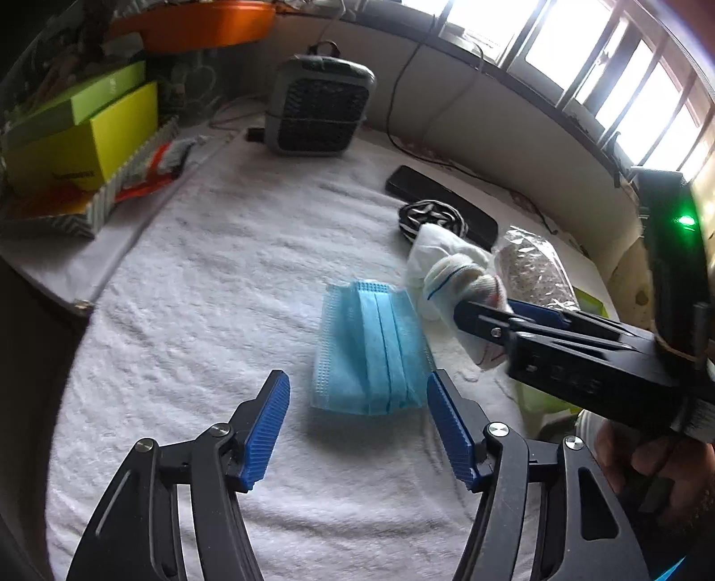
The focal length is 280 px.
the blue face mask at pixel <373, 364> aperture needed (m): 0.070
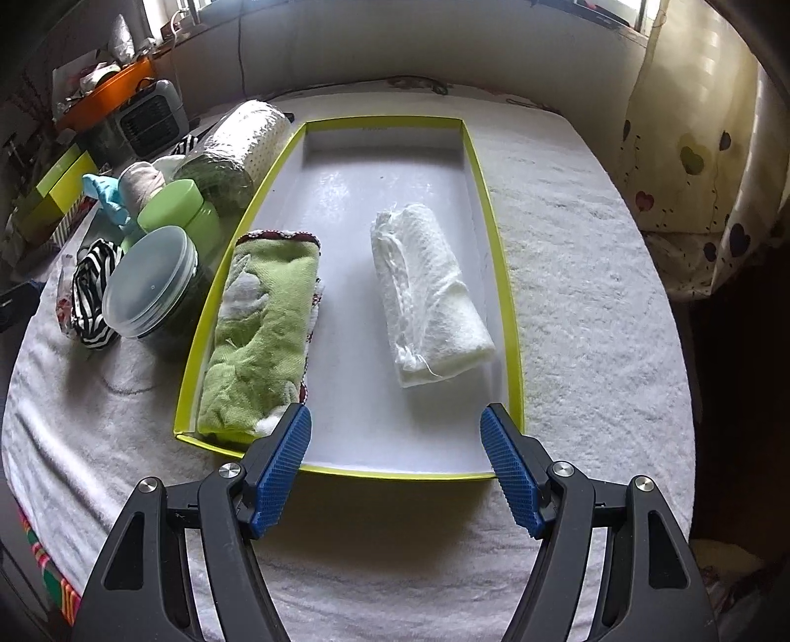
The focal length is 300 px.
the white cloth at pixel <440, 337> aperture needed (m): 0.041
